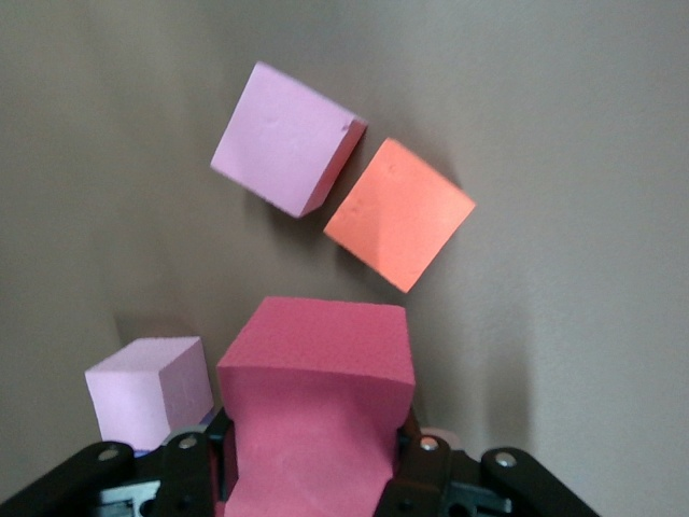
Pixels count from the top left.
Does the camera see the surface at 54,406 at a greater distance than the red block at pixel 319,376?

yes

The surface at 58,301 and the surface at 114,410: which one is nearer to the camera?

the surface at 114,410

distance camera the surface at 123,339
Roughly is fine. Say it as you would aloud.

three hundred forty-eight millimetres

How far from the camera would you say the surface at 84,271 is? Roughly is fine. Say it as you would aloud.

three hundred thirty-seven millimetres

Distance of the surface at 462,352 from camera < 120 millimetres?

no

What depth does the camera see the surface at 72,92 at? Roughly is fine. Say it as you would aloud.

three hundred one millimetres

